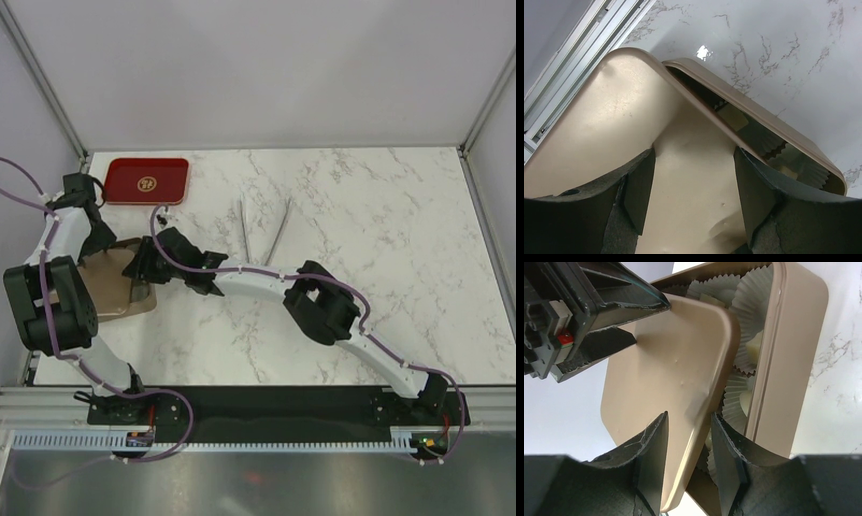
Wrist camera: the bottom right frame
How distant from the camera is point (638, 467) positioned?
66 mm

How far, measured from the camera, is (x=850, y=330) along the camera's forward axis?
0.420 ft

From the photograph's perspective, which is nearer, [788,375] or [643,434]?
[643,434]

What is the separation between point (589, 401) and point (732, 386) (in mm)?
327

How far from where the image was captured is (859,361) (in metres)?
0.12

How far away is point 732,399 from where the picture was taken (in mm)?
172

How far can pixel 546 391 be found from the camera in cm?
34.9

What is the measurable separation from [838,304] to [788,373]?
0.06m

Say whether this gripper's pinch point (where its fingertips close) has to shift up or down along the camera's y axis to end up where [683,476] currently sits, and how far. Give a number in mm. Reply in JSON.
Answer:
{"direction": "down", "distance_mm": 48}

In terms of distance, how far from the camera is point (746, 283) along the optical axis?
15.4 centimetres

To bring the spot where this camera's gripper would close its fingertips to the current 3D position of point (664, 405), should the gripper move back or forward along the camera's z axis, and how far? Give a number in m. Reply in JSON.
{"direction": "forward", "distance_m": 0.030}

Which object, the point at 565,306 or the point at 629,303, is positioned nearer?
the point at 565,306

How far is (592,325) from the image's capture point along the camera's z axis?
111 mm

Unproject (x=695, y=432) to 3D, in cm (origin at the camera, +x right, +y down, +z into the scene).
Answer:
(0.3, 3.2, 15.0)

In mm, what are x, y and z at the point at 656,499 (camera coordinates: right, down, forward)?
(-17, 52, 97)

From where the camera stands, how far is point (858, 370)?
0.412ft

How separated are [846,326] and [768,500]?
13.2 cm

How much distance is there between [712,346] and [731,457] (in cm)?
8.3

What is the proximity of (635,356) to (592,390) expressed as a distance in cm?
21.8

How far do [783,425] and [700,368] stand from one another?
7.0 centimetres

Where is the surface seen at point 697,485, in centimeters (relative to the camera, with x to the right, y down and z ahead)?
(0.5, 8.5, 18.3)

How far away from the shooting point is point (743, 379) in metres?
0.16

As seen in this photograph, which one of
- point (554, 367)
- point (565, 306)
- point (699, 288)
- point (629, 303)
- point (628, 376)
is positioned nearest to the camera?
point (565, 306)

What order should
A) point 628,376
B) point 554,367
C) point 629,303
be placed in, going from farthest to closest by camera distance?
point 628,376
point 554,367
point 629,303

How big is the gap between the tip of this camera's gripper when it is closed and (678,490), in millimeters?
65

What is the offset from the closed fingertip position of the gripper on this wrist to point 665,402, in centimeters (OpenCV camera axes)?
(-2.1, -0.9, 2.8)

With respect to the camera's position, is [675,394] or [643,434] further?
[675,394]
